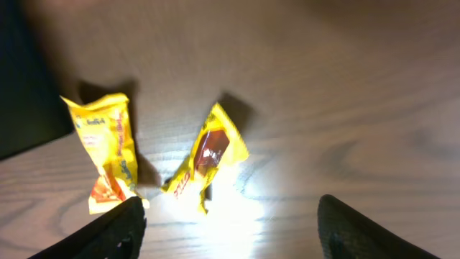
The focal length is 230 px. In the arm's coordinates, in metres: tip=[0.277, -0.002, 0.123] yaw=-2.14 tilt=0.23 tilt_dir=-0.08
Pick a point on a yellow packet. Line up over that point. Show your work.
Yellow packet: at (219, 150)
Going straight down, the gripper lands at: (242, 143)
Gap right in the image ~ -0.020 m
Gap up in the image ~ -0.008 m
Image right, in the arm's axes = (cos(yaw), sin(yaw)) = (cos(-2.14), sin(-2.14)) = (-0.539, -0.842)
Image up, in the arm's axes = (-sin(yaw), cos(yaw)) = (0.842, -0.539)
Move = gap right * image right + gap up * image up = -0.020 * (-0.539, -0.842) + (-0.008) * (0.842, -0.539) = (0.004, 0.021) m
Target = tip + move = (0.277, -0.002) + (0.004, 0.021) = (0.281, 0.019) m
Length of the move = sqrt(0.004**2 + 0.021**2) = 0.021 m
Lined up already (within 0.02 m)? 0.021 >= 0.02, so no
